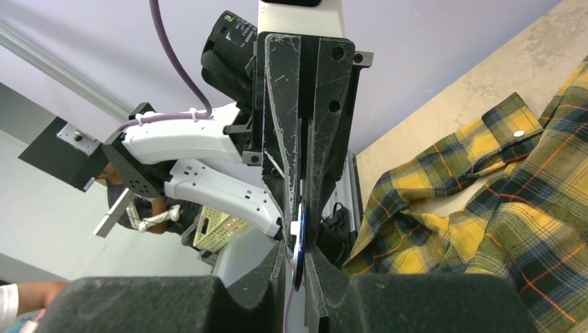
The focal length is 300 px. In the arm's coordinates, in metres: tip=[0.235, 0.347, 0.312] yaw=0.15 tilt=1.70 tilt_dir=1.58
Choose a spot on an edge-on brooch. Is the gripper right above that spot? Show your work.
Edge-on brooch: pixel (299, 239)
Going straight down, the gripper lands at: (294, 244)
Offset right in the image ≈ 0.006 m
Offset up in the image ≈ -0.003 m
Image right, in the arm's axes = (cos(yaw), sin(yaw)) = (cos(0.15), sin(0.15)) = (0.989, 0.149)
Image up, in the arm's axes = (-sin(yaw), cos(yaw)) = (-0.149, 0.989)
Move = offset right × image right + offset up × image up = 0.006 × (0.989, 0.149) + (-0.003) × (-0.149, 0.989) = (0.006, -0.002) m
Goal = tip + move = (0.235, 0.347) + (0.006, -0.002) = (0.241, 0.345) m
Length of the move = √(0.006² + (-0.002)²) = 0.006 m
Lined up (within 0.02 m)? 0.006 < 0.02, so yes
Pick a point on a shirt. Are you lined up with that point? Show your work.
Shirt: pixel (499, 208)
Going straight down, the gripper lands at: (294, 244)
Offset right in the image ≈ 0.084 m
Offset up in the image ≈ 0.154 m
Image right, in the arm's axes = (cos(yaw), sin(yaw)) = (cos(0.15), sin(0.15)) = (0.989, 0.149)
Image up, in the arm's axes = (-sin(yaw), cos(yaw)) = (-0.149, 0.989)
Move = offset right × image right + offset up × image up = 0.084 × (0.989, 0.149) + 0.154 × (-0.149, 0.989) = (0.060, 0.165) m
Goal = tip + move = (0.235, 0.347) + (0.060, 0.165) = (0.295, 0.512) m
Length of the move = √(0.060² + 0.165²) = 0.176 m
Lined up (within 0.02 m)? 0.176 ≥ 0.02, so no
